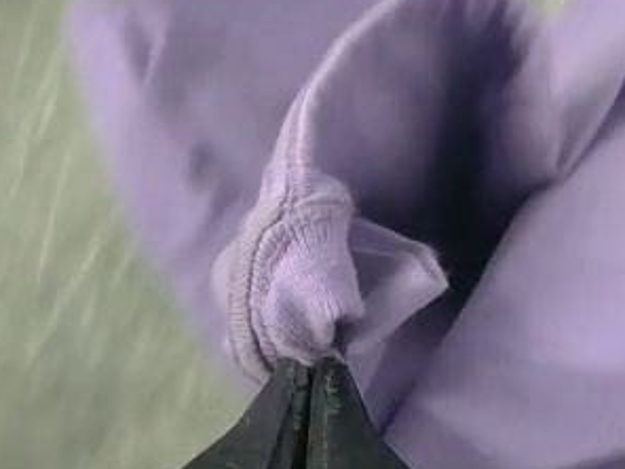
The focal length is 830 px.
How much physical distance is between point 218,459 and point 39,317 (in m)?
0.51

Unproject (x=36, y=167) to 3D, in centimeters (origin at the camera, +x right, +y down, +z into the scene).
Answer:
(-19.7, -4.7, 60.3)

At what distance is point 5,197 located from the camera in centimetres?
61.6

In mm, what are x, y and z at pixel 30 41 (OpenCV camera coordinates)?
(-212, -145, 638)

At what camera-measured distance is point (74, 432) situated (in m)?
0.53

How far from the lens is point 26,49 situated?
0.64 meters

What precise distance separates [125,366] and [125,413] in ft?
0.09

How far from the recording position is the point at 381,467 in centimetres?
9.1

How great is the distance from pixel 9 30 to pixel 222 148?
0.26 m

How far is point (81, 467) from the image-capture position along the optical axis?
52.2 cm

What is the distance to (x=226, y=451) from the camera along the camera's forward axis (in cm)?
9.7

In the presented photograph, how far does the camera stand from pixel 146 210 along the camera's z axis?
1.732 ft

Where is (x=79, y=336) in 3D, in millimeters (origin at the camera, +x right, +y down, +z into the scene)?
(-152, 67, 546)

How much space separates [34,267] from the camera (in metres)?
0.58

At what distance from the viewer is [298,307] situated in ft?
0.48
